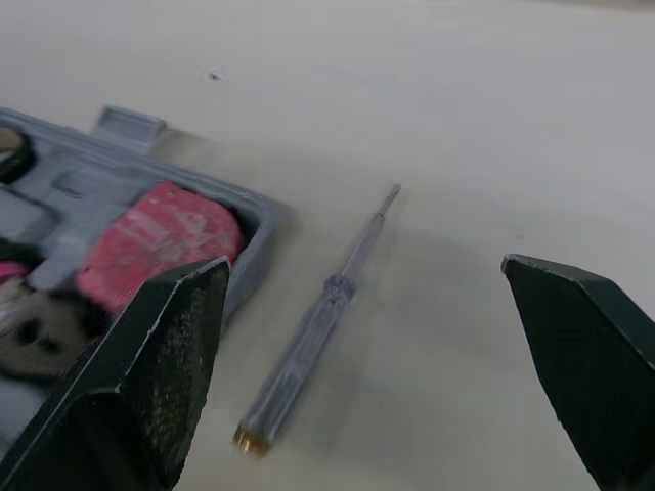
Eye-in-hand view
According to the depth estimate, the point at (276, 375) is 149 mm from the camera.
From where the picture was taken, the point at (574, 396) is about 72 mm away.
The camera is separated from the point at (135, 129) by 232 mm.
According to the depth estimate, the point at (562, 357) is 76 mm from the camera.
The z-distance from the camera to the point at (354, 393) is 143 mm.
